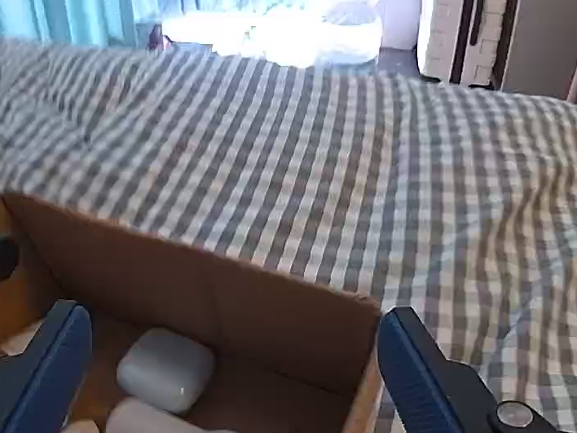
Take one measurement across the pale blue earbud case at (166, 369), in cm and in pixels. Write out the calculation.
Physical span ≈ 5.0 cm
Endpoints: (126, 351), (206, 388)
Span in pixels = √((206 − 126)² + (388 − 351)²) = 88 px
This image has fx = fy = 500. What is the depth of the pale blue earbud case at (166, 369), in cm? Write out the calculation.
Distance from the camera = focal length × physical span / span in pixels = 500 × 5.0 / 88 = 28.4 cm
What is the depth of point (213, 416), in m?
0.26
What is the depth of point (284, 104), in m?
0.47
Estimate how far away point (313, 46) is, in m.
1.58
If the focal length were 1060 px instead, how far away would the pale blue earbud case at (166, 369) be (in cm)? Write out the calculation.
Distance from the camera = focal length × physical span / span in pixels = 1060 × 5.0 / 88 = 60.2 cm
